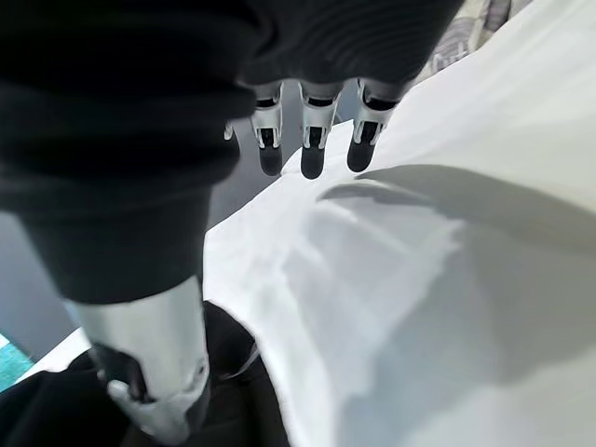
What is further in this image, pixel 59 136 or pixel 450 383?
pixel 450 383

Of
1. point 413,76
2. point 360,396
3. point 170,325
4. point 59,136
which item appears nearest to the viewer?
point 59,136

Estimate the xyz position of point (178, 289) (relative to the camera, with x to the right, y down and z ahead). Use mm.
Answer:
(-28, 14, 70)

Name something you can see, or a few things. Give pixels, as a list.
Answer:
- sheet (419, 280)

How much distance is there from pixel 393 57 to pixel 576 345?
0.15 m

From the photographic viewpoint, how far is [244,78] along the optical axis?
108 mm

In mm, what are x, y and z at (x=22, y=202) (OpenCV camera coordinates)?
(-49, -6, 51)

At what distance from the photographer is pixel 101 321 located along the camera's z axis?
67mm

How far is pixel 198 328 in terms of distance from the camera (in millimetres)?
81

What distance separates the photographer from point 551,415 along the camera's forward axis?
0.369ft

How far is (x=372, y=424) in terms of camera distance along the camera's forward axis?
14.9 centimetres

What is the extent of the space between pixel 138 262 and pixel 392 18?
0.302 feet

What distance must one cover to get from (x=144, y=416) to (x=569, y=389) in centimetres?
16.3

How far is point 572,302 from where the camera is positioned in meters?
0.14

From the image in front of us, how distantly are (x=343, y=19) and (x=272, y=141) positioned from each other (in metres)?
0.11

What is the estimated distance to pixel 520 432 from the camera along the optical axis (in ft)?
0.38

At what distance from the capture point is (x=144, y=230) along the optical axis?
0.194 ft

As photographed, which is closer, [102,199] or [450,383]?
[102,199]
